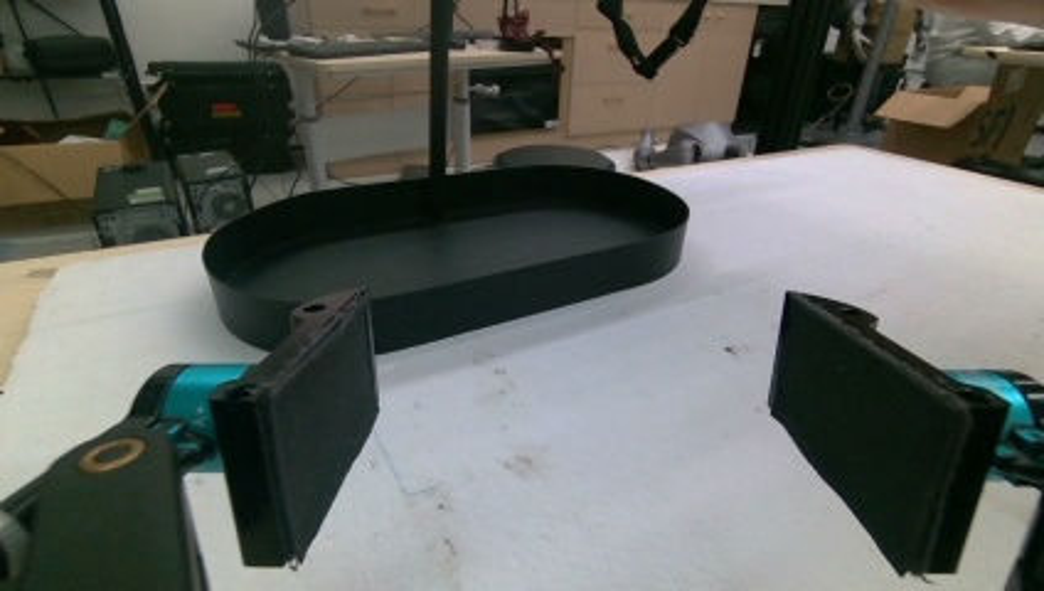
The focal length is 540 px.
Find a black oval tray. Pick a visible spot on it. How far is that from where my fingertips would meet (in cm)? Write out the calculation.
Where the fingertips would meet: pixel (567, 331), depth ≈ 11.4 cm
Black oval tray: pixel (476, 249), depth ≈ 36.6 cm
Forward = object depth − fingertip depth = 36.6 − 11.4 = 25.2 cm
Right of the fingertips ≈ -4.1 cm
Down from the fingertips ≈ -3.9 cm
Total distance = √(forward² + right² + down²) = √(25.2² + (-4.1)² + (-3.9)²) = 25.8 cm
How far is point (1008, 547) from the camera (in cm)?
17.8
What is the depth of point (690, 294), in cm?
32.3
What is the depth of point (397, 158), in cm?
253.9
